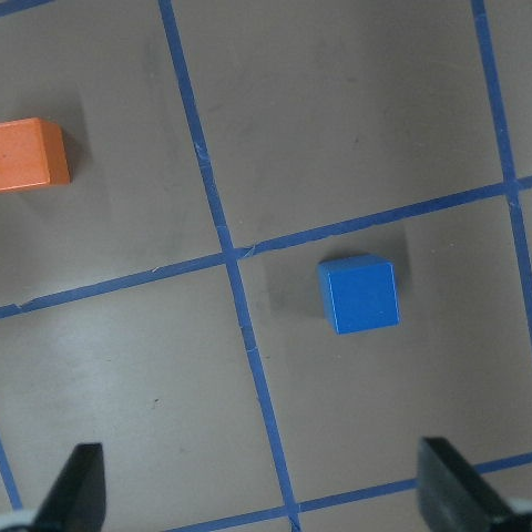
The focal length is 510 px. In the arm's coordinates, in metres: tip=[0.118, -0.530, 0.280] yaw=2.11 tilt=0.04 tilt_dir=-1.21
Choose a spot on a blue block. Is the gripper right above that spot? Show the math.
Blue block: at (358, 290)
Where the gripper would land: (249, 305)
Gap right in the picture ≈ 0.081 m
Gap up in the picture ≈ 0.019 m
Picture right, in the arm's axes = (cos(yaw), sin(yaw)) = (cos(2.11), sin(2.11)) = (-0.513, 0.858)
Picture up, in the arm's axes = (-sin(yaw), cos(yaw)) = (-0.858, -0.513)
Move = gap right × picture right + gap up × picture up = 0.081 × (-0.513, 0.858) + 0.019 × (-0.858, -0.513) = (-0.058, 0.060) m
Target = tip + move = (0.118, -0.530) + (-0.058, 0.060) = (0.060, -0.470) m
Length of the move = √((-0.058)² + 0.060²) = 0.083 m
Lined up (within 0.02 m)? 0.083 ≥ 0.02, so no
